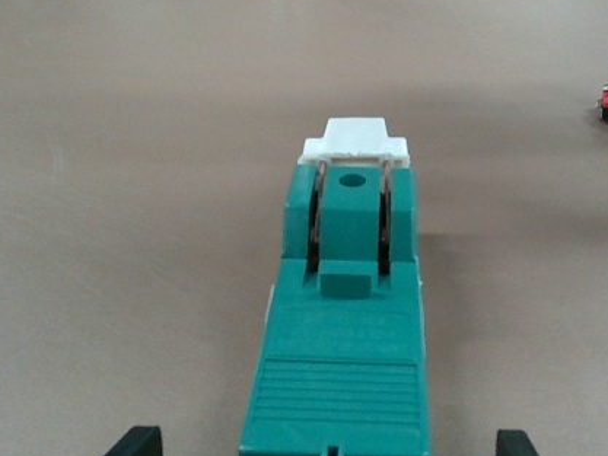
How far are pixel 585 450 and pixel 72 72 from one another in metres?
0.404

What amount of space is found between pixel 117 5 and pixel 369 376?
55.2cm

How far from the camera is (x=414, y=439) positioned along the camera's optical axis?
0.122 metres

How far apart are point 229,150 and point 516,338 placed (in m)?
0.187

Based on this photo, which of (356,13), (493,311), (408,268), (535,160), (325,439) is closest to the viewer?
(325,439)

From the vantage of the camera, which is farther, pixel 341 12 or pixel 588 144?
pixel 341 12

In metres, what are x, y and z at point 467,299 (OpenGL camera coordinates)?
(0.061, -0.027, -0.204)

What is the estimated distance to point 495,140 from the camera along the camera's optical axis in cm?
31.3

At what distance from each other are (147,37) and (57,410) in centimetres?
38.8

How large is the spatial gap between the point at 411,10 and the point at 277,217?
382 mm

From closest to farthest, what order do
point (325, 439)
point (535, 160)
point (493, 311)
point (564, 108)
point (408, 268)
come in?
point (325, 439) < point (408, 268) < point (493, 311) < point (535, 160) < point (564, 108)

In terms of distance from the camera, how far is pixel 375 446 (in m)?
0.121

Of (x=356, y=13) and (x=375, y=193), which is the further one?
(x=356, y=13)

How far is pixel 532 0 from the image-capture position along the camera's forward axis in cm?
58.3

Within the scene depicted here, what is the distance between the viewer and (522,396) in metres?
0.165

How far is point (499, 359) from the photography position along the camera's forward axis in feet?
0.587

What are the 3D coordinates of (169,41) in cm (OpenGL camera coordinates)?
(-10.8, 15.2, -48.0)

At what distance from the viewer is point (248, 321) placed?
20.1 cm

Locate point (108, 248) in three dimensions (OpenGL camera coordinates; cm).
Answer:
(-7.9, -0.9, -24.1)

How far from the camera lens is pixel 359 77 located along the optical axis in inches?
15.78

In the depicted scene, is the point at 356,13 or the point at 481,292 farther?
the point at 356,13

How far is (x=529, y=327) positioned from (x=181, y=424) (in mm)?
119

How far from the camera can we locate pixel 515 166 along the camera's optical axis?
28.7cm
